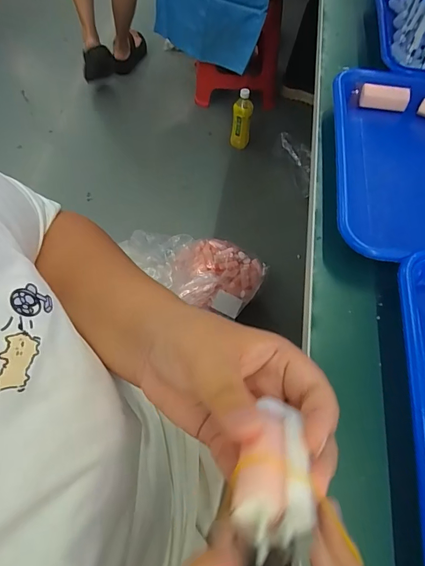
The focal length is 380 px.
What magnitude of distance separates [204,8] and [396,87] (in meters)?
1.128

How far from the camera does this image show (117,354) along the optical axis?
0.950ft

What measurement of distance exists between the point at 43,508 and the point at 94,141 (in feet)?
5.895

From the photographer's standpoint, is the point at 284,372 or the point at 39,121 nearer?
the point at 284,372

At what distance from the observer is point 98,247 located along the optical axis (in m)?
0.358

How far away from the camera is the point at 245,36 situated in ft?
4.218

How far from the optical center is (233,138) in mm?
1449

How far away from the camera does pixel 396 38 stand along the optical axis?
45.1 cm

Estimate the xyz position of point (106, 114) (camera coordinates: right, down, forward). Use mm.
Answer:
(-466, -747, 1690)

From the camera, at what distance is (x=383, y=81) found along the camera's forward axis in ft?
1.312

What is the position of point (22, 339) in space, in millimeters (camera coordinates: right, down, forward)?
(-106, 32, 216)

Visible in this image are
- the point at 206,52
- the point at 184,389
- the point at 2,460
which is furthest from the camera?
the point at 206,52

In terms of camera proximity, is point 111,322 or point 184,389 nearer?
point 184,389

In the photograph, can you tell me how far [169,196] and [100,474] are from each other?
1.644 m

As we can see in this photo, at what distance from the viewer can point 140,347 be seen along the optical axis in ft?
0.870

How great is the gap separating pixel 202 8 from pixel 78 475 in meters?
1.453

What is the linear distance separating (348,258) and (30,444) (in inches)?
10.18

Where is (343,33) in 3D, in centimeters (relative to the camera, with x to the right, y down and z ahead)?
(17.2, -32.6, 48.2)

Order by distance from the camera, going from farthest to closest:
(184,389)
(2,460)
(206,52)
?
1. (206,52)
2. (184,389)
3. (2,460)

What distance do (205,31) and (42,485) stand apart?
1.511 m

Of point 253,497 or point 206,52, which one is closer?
point 253,497

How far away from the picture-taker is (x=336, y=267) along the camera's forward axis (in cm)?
30.9

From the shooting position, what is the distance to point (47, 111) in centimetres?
169.6
